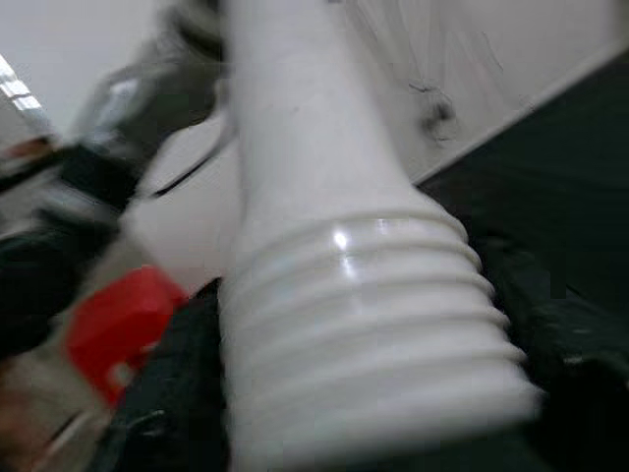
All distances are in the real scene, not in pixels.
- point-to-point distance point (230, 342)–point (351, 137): 0.04 m
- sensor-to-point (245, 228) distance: 0.07 m
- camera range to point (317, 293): 0.06 m
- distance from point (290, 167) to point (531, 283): 0.05 m
